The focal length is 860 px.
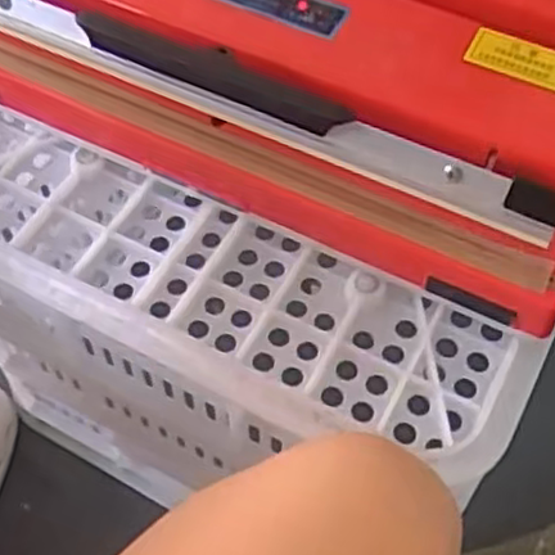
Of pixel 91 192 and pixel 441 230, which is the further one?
pixel 91 192

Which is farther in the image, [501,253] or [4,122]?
[4,122]

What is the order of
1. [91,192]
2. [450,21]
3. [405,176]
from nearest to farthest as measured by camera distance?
[405,176]
[450,21]
[91,192]

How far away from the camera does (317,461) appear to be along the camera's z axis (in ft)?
1.289

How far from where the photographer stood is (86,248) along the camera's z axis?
523 millimetres

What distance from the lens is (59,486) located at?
0.762 meters

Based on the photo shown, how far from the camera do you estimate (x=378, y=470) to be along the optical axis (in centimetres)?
38.9

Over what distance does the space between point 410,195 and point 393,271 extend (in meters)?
0.048

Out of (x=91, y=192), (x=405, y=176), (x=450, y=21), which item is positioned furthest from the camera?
(x=91, y=192)

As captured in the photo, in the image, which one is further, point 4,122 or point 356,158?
point 4,122

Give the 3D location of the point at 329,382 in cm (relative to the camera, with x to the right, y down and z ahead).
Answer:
(2.9, 5.8, 48.3)

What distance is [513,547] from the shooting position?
0.658m

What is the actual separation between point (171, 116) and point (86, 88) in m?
0.060

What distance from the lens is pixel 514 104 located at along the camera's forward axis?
47.6 centimetres

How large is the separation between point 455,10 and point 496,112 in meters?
0.072

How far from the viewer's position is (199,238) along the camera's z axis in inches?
21.11

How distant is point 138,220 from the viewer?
0.540 metres

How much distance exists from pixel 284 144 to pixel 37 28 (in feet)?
0.533

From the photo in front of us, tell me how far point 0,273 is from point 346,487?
255 mm

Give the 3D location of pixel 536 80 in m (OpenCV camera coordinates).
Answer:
(0.144, -0.110, 0.480)

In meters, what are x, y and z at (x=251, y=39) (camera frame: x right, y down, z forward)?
(-0.015, -0.138, 0.494)

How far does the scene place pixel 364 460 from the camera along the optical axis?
1.294ft

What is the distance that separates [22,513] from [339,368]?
15.66 inches
